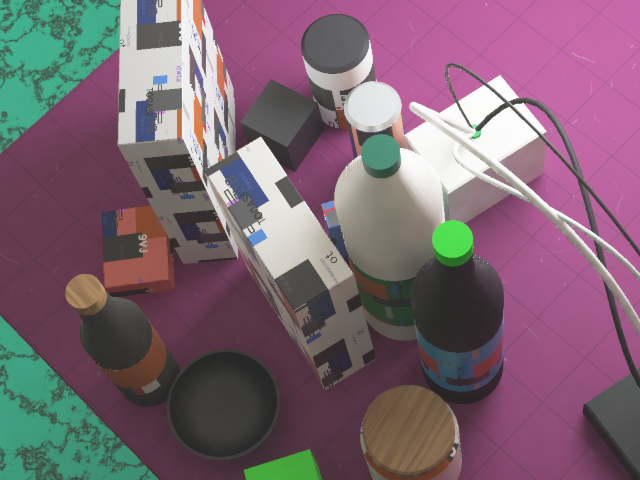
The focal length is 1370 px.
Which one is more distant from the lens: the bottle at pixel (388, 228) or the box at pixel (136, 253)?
the box

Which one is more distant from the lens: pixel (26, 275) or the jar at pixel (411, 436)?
pixel (26, 275)

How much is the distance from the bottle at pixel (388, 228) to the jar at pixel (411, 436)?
approx. 0.19 metres

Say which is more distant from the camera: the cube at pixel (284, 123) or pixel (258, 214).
the cube at pixel (284, 123)

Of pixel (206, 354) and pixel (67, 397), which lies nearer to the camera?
pixel (206, 354)

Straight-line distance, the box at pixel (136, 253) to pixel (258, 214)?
approx. 0.25 metres

